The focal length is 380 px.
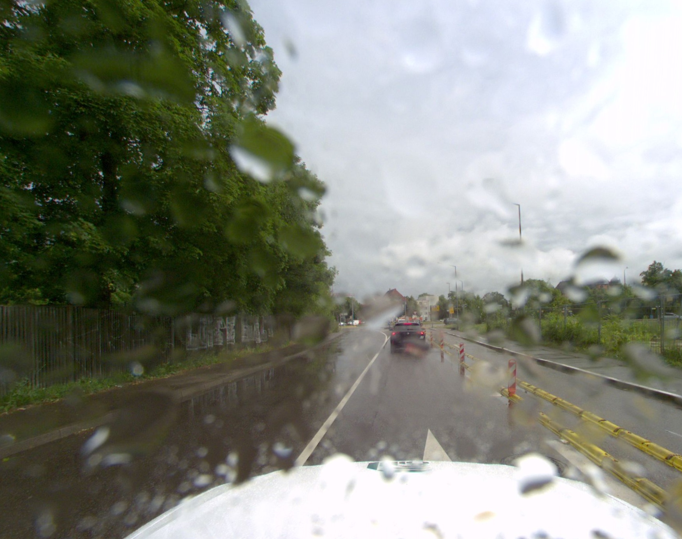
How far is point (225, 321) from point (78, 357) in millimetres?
7685

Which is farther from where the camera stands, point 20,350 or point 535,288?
point 535,288

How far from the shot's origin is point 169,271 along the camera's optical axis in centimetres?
1009

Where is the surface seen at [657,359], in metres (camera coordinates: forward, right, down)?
(9.51, 9.14, 2.51)

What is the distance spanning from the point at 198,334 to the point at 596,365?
46.5 ft

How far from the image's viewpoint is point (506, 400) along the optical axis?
22.5 feet

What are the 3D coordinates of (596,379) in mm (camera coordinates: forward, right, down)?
(8743, 6653, 2789)

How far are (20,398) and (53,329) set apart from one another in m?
2.02

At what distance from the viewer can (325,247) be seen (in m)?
23.9

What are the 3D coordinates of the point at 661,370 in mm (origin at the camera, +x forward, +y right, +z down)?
(8691, 8501, 2582)

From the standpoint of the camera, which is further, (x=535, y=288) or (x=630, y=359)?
(x=535, y=288)

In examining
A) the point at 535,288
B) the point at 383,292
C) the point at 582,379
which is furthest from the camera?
the point at 383,292

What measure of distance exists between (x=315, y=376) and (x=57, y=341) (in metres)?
24.5

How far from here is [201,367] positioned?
1373 cm

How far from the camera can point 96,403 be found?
27.2 feet

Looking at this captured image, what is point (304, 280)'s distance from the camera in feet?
80.4

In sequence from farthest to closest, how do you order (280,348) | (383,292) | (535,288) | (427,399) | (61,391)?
(383,292)
(535,288)
(280,348)
(61,391)
(427,399)

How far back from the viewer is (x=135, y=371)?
10.6m

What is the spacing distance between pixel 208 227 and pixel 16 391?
5073 mm

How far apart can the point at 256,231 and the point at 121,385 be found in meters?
5.09

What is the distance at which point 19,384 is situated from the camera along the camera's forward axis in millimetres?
8467

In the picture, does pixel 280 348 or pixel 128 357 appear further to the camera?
pixel 280 348

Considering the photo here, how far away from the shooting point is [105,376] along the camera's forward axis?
1043cm
